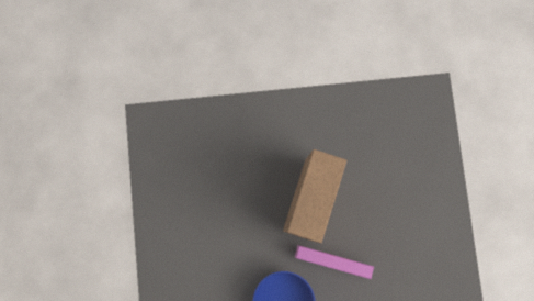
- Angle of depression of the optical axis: 84°
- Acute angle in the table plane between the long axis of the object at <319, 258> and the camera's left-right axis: 15°
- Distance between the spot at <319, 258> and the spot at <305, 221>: 8.7 cm
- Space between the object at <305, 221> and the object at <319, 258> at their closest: 0.7 cm
